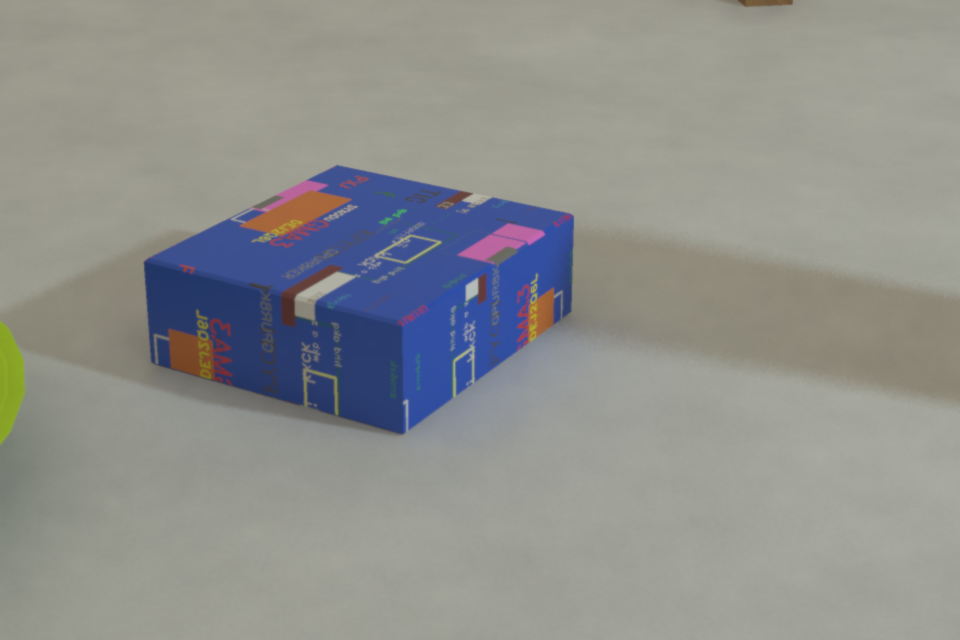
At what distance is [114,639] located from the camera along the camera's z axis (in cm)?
33.0

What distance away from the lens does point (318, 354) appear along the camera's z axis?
16.01 inches

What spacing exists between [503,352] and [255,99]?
22.5cm

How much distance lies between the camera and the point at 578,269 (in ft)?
1.610

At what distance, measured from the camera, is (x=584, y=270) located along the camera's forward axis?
19.29 inches

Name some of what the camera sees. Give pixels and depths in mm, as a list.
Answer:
- box (361, 294): 405 mm

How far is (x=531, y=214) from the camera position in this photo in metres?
0.451

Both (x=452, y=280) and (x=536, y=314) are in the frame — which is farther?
(x=536, y=314)

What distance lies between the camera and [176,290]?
42.2 cm

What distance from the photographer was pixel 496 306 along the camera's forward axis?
42.7cm

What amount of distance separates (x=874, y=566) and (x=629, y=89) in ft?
1.032

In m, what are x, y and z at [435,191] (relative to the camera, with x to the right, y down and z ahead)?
(-0.011, -0.032, 0.466)

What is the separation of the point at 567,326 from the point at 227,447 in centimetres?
10.0

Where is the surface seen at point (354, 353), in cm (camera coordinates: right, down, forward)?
(-2.7, 0.7, 40.1)

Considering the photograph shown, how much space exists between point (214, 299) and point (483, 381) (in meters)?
0.064

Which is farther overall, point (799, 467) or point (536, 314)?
point (536, 314)

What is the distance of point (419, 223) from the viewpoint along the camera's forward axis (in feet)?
1.461

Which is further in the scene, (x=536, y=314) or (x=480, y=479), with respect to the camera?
(x=536, y=314)
